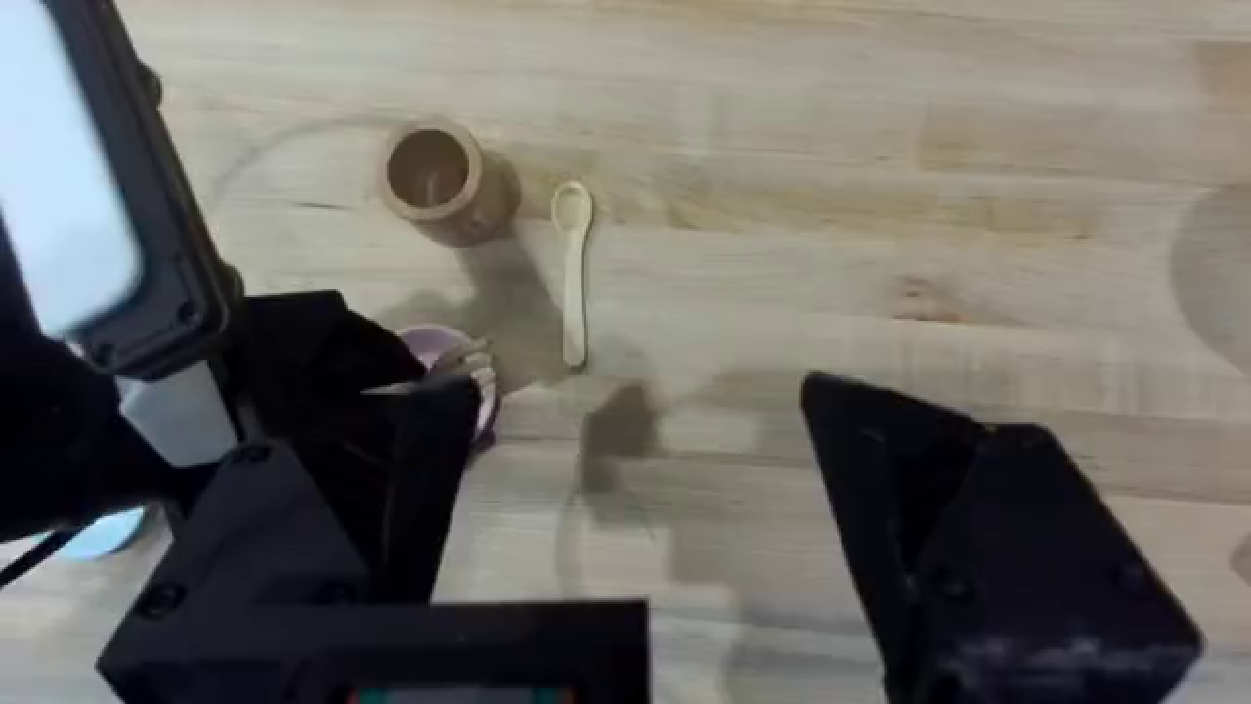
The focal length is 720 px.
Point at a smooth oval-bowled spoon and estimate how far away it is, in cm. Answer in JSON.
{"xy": [571, 198], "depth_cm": 43.2}
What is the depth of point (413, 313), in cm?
43.1
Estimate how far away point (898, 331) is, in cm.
41.6
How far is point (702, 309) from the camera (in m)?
0.42
